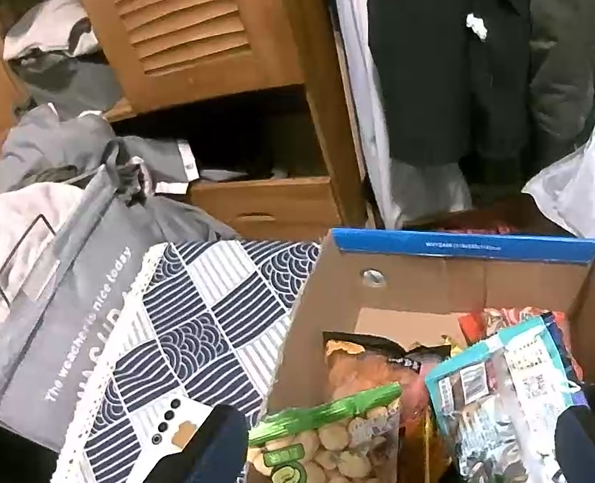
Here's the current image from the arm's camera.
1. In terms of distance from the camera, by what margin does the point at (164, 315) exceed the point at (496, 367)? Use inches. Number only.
10.7
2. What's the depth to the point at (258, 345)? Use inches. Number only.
17.8
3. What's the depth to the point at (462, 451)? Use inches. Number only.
8.8
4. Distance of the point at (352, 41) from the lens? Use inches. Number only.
23.8
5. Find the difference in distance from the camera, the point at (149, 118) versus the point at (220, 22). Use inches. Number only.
12.5
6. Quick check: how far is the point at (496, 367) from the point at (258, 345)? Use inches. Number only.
10.5
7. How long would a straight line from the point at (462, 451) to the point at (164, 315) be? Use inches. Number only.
15.4
